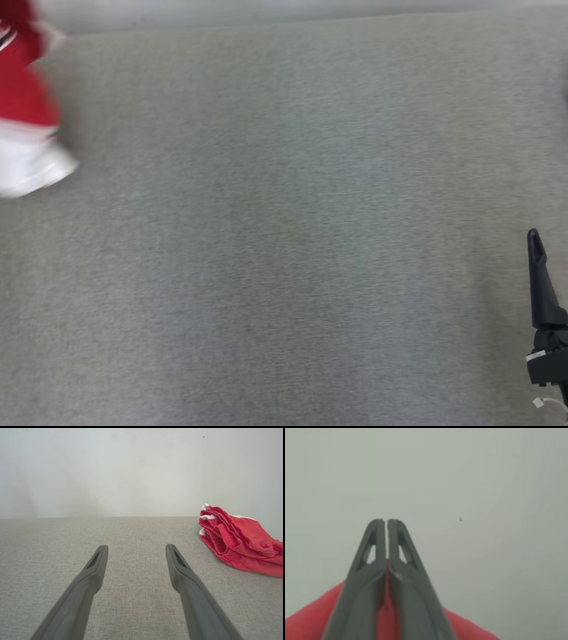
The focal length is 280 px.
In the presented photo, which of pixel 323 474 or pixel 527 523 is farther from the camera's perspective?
pixel 527 523

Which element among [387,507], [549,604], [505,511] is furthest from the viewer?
[549,604]

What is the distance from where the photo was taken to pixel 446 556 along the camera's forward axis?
0.43 metres

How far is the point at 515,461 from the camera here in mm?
400

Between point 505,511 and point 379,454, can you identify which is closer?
point 379,454

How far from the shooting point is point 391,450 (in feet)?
1.19

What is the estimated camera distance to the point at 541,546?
1.475 ft

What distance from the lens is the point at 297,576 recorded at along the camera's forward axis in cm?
39.4

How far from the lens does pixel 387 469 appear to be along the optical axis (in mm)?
370

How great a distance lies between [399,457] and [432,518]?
3.92 inches

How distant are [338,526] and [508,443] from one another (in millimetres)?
264

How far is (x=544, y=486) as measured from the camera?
41.9 centimetres

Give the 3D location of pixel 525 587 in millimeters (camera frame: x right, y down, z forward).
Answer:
(154, 84, 468)

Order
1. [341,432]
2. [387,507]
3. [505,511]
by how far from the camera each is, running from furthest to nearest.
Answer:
[505,511] > [387,507] > [341,432]

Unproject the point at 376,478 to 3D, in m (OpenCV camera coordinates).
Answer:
(-0.069, -0.078, 0.371)

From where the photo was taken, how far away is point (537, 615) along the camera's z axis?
1.606 feet

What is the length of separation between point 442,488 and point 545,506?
156mm

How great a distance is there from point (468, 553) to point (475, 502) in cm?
7.8

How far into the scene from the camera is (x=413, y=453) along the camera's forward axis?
0.37 meters

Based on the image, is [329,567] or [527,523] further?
[527,523]

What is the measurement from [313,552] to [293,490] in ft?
0.32

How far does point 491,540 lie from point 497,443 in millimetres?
140

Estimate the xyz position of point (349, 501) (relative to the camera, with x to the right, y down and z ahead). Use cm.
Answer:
(-10.9, -4.6, 37.3)
